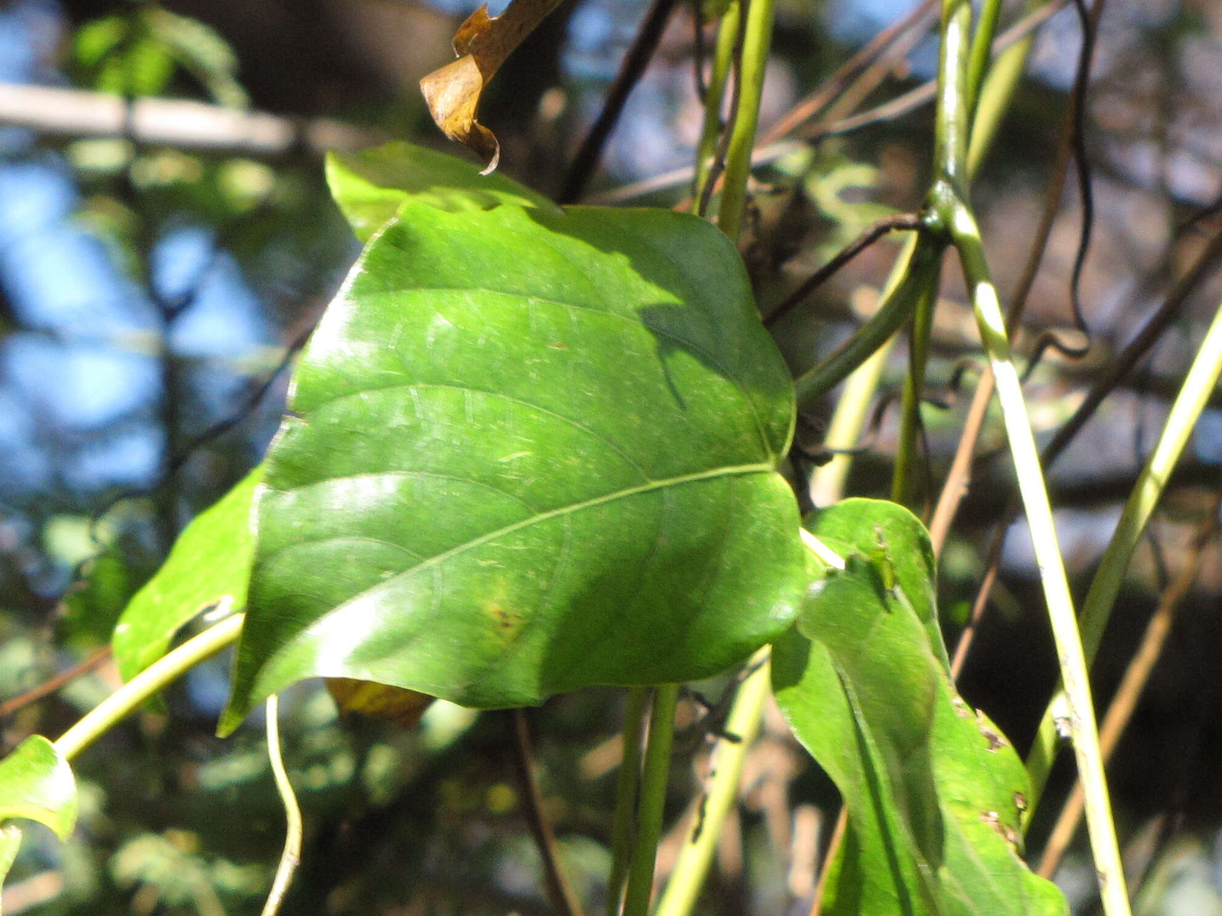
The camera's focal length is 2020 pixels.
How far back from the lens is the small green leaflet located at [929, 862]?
24.1 cm
